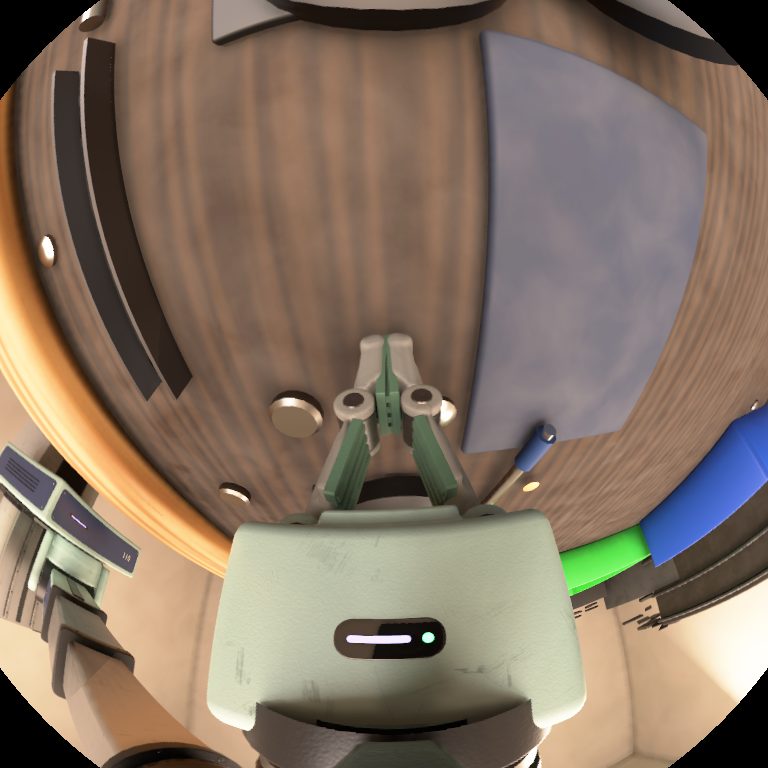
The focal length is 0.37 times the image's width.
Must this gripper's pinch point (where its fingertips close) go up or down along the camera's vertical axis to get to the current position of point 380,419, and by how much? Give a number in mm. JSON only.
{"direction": "down", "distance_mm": 21}

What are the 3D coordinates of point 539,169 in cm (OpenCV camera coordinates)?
(6.2, -8.5, 8.0)

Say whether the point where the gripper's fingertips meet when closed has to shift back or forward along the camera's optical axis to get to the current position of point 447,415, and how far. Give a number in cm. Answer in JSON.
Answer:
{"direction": "forward", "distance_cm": 2.8}

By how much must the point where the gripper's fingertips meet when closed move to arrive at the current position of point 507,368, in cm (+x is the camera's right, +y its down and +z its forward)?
(6.4, -0.2, 0.7)

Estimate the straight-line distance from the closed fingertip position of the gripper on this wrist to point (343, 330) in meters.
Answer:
0.03

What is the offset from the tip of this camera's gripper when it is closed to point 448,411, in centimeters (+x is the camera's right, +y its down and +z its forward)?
(3.5, 2.2, 2.7)

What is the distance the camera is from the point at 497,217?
9.6cm

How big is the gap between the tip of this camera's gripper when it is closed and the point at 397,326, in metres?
0.02

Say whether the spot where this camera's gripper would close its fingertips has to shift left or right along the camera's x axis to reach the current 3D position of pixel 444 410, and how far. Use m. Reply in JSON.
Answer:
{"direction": "right", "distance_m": 0.033}

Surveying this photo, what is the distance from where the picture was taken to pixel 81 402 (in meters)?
0.14

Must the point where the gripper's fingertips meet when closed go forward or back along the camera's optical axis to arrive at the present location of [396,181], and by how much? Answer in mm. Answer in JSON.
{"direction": "back", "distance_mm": 42}

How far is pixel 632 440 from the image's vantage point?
0.21 metres

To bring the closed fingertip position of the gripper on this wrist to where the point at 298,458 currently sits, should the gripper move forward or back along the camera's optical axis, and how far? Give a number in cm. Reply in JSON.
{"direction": "forward", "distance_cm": 6.9}

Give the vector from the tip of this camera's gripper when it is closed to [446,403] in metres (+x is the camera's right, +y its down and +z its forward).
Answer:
(0.034, 0.018, 0.026)

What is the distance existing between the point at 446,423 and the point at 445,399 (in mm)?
16

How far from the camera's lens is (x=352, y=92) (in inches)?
2.70

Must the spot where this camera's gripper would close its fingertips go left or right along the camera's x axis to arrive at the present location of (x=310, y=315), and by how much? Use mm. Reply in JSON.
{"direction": "left", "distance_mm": 37}

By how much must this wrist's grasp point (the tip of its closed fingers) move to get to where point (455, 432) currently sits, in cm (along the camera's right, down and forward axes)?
(4.6, 3.9, 5.1)
